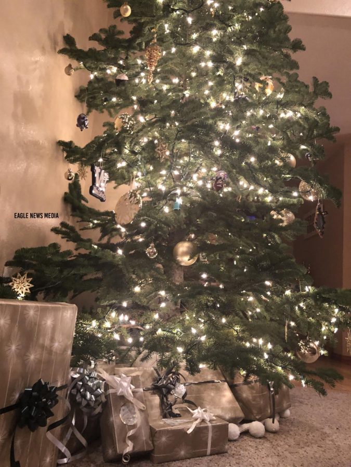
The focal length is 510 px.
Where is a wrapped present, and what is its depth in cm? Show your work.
Pixel: (124, 417)
Opposite edges: (122, 368), (125, 463)
Size in the image = sqrt((125 - 122)^2 + (463 - 368)^2) = 95 px
Actual size: about 30.0 cm
Depth = focal length * actual size / size in the image = 510 * 30.0 / 95 = 161.1 cm
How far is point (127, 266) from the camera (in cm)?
184.5
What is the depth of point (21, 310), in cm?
133.6
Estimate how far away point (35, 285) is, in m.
1.874
